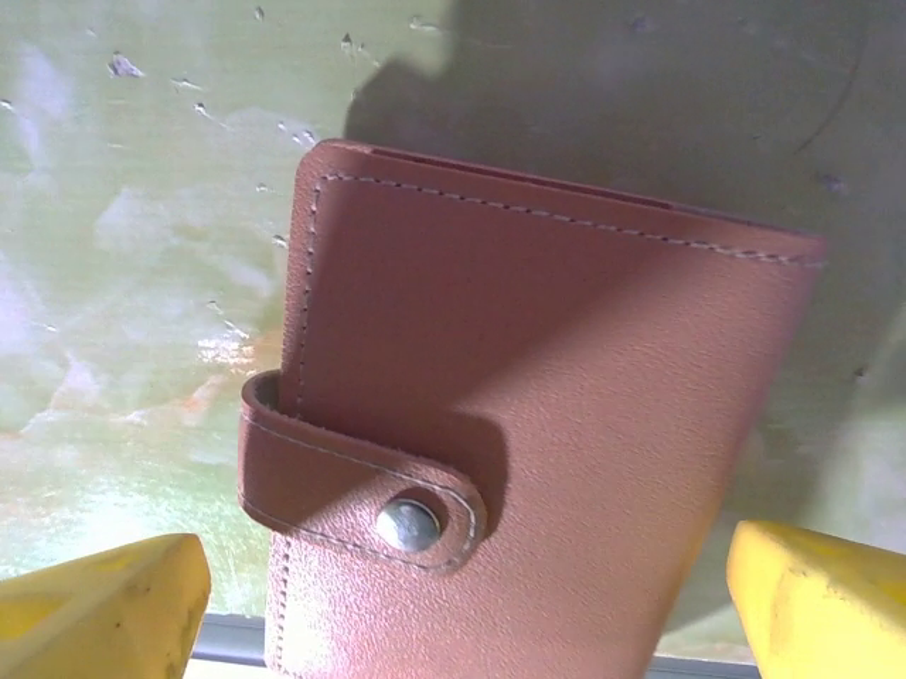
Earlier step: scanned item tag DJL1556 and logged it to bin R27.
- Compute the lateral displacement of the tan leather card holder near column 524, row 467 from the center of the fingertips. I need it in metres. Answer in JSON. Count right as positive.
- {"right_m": 0.008}
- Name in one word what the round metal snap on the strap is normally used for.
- Fastening
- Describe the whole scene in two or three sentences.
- A brown, leather-look wallet or small notebook cover with pale stitching lies on a worn, mottled greenish surface. A strap with a silver snap holds it closed on its left side. Two yellow gripper tips show at the lower left and right, and shadows fall across the item and the surface.
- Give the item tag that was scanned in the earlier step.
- The tag was DJL1556.
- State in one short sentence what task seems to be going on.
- The gripper seems to be about to pick up a brown leather wallet-like item.
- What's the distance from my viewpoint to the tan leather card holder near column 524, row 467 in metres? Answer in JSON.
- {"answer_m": 0.081}
